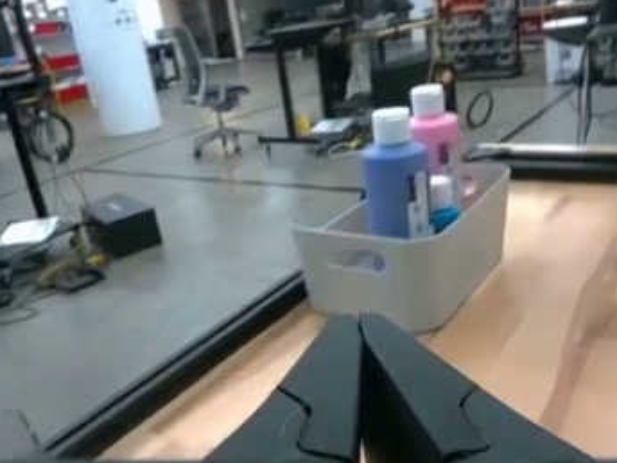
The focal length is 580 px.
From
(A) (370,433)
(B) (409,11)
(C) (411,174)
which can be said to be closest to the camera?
(A) (370,433)

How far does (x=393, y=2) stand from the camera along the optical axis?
15.414 ft

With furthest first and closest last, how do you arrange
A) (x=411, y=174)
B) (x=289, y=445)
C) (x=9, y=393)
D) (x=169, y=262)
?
(x=169, y=262) > (x=9, y=393) > (x=411, y=174) > (x=289, y=445)

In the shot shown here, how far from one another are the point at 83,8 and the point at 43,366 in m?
3.331

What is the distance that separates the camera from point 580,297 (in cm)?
45.9

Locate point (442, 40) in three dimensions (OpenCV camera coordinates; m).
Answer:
(1.073, -1.536, 4.677)

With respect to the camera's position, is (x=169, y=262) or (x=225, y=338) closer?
(x=225, y=338)

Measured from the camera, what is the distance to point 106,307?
2.362 m

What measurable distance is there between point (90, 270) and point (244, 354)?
2468 millimetres

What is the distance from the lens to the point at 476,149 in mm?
827

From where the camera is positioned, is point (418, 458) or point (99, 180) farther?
point (99, 180)

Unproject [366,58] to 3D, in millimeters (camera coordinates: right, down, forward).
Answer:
(463, -1380, 4642)

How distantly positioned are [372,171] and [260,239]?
236.8 cm

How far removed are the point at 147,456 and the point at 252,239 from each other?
2454mm

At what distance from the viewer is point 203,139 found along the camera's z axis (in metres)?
4.568

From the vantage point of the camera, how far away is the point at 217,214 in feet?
10.583

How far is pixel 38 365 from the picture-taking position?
6.601 feet

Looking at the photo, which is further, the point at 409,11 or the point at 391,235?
the point at 409,11

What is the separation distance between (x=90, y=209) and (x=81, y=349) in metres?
1.102

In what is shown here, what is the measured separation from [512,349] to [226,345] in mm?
211

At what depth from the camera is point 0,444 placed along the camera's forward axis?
63.74 inches

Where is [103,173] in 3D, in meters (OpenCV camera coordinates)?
(-1.469, -0.416, 4.140)

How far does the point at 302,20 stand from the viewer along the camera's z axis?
4.001 m
